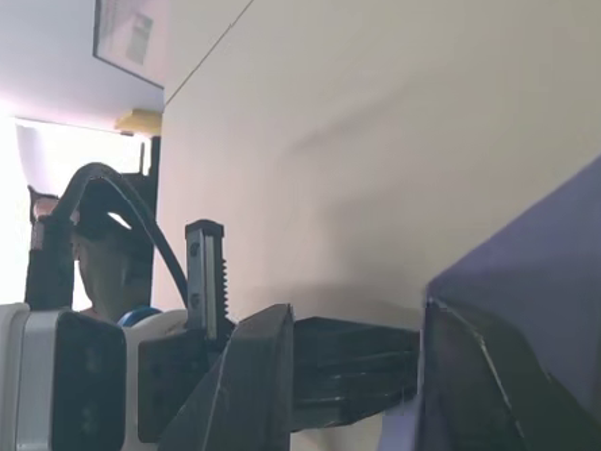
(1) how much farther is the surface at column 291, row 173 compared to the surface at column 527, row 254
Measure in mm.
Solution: About 165 mm.
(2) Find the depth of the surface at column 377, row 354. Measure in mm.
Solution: About 140 mm.
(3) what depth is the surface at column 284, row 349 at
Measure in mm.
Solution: About 80 mm.
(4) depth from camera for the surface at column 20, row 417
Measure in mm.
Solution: About 123 mm.
